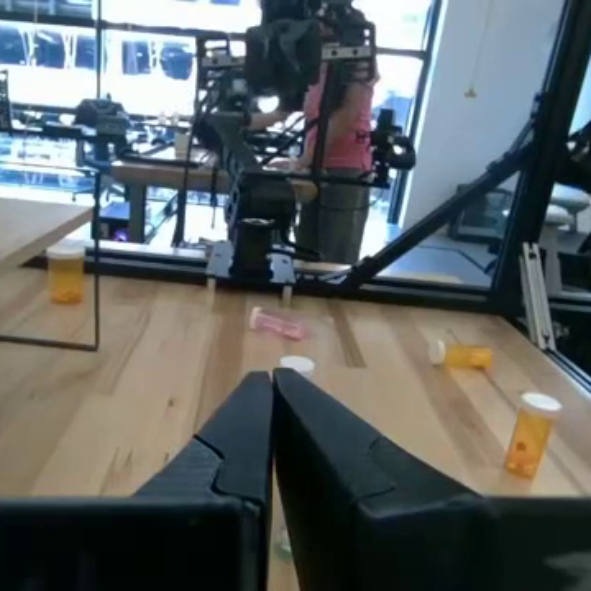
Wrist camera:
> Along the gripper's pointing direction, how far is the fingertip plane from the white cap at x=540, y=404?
About 0.240m along the axis.
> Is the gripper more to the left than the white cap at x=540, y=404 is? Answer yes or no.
yes
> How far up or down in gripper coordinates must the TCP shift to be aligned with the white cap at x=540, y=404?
Move the gripper 0.147m down.
